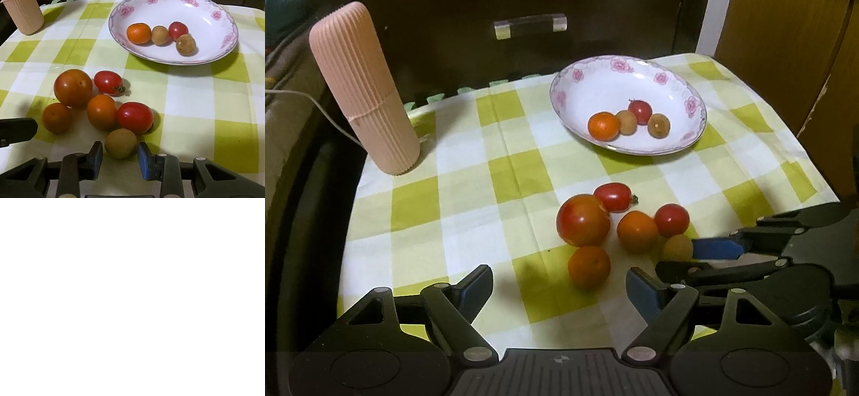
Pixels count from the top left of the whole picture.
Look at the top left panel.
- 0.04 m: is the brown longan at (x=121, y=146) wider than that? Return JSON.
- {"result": false}
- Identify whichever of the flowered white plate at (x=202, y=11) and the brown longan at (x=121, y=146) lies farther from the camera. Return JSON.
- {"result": "flowered white plate"}
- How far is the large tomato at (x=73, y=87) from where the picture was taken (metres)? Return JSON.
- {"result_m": 0.179}
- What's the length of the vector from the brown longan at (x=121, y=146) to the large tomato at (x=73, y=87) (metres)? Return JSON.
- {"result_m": 0.078}
